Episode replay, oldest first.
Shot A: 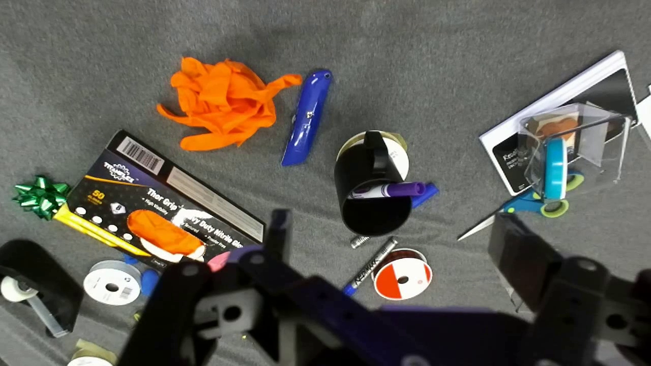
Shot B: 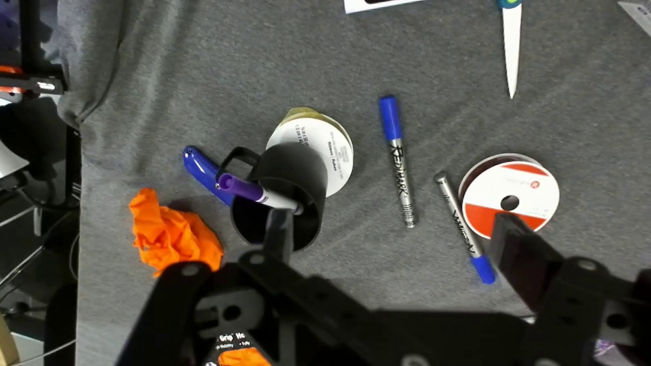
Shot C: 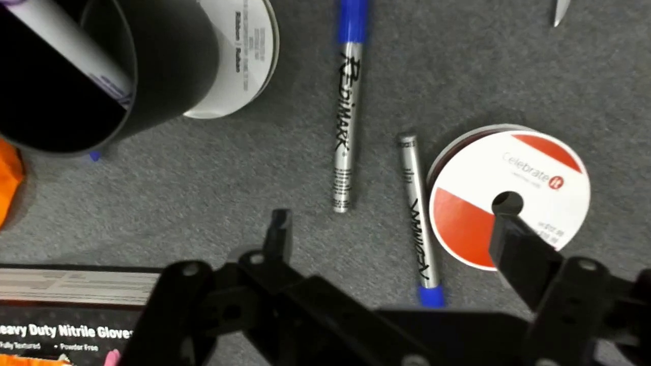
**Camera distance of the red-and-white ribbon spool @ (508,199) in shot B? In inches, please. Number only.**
17.0

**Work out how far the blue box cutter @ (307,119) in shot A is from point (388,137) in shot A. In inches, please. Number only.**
4.5

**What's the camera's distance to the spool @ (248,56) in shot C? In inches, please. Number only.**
9.2

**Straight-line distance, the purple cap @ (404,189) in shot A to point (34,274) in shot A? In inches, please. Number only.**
21.7

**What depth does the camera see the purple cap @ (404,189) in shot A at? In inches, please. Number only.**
15.5

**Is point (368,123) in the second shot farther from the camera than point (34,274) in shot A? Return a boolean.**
False

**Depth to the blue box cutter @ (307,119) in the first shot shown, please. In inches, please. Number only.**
19.1

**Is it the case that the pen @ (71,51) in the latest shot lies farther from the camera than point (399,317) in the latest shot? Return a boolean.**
True

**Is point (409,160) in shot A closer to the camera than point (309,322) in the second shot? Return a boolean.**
False

